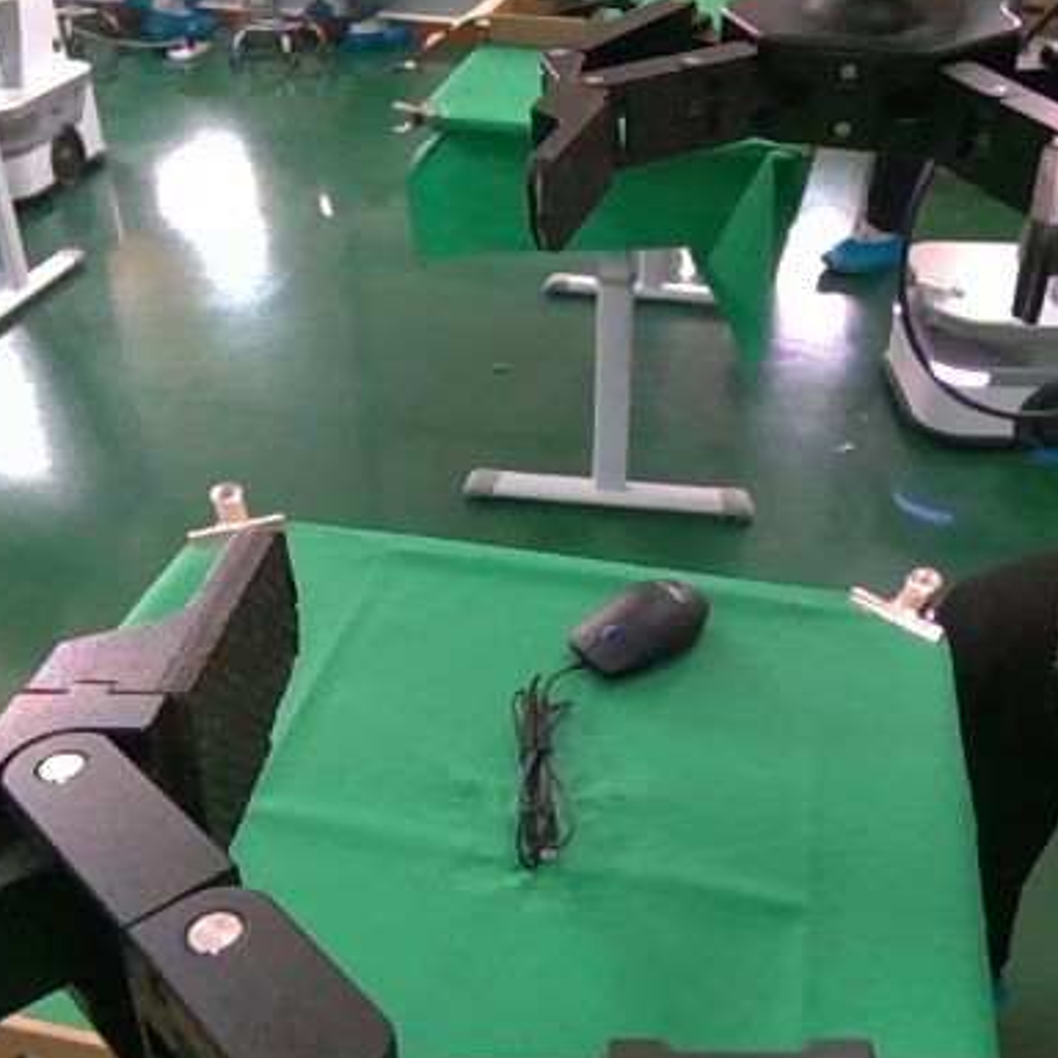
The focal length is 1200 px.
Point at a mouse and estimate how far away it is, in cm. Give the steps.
Position in the image: (640, 632)
Opposite edges: (582, 657), (702, 597)
Size in pixels = sqrt((702 - 582)^2 + (657 - 597)^2) = 134 px
Physical size ≈ 9.6 cm
Depth = focal length * physical size / size in pixels = 1200 * 9.6 / 134 = 86.0 cm
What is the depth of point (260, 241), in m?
3.196
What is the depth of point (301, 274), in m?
3.035
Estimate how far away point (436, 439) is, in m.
2.421
